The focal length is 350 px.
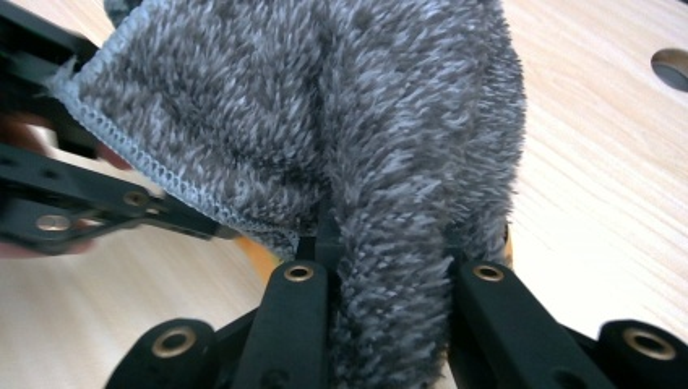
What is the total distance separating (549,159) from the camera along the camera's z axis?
0.258 meters

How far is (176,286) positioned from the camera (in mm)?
216

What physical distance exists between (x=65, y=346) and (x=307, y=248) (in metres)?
0.202

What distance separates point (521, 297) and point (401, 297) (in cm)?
2.2

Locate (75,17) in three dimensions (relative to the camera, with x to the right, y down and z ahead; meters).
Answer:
(-0.236, -0.157, 0.309)

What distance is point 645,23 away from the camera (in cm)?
32.3

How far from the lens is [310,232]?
98 millimetres

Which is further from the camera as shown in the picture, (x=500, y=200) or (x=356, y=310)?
(x=500, y=200)

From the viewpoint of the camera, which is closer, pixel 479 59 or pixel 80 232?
pixel 479 59

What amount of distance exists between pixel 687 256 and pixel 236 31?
300 mm

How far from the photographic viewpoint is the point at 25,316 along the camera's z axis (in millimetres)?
206

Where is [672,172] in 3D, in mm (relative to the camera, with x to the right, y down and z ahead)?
(240, -16, 256)

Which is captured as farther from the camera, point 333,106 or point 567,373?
point 333,106

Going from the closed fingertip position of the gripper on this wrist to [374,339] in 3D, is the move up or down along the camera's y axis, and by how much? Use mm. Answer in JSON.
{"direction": "down", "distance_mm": 22}

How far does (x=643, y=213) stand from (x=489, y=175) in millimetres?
225

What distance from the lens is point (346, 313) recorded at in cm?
7.3

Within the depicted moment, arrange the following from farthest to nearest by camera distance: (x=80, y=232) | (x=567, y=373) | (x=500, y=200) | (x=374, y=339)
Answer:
(x=80, y=232), (x=500, y=200), (x=374, y=339), (x=567, y=373)

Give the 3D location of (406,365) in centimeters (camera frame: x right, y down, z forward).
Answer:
(1.2, 3.3, 6.8)

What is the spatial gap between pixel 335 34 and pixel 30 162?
123 mm

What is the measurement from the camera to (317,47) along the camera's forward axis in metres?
0.082

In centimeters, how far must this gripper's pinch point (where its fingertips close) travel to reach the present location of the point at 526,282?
15.9

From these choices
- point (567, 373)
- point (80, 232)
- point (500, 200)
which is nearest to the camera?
point (567, 373)

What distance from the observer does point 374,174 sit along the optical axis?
0.074m

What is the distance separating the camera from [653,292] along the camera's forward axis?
21.9cm

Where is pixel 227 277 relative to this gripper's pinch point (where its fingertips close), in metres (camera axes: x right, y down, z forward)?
(-0.080, 0.046, 0.106)

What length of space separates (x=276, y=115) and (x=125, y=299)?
0.621 feet

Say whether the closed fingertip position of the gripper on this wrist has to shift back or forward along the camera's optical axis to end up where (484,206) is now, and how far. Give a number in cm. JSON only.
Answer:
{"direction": "back", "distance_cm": 1.8}
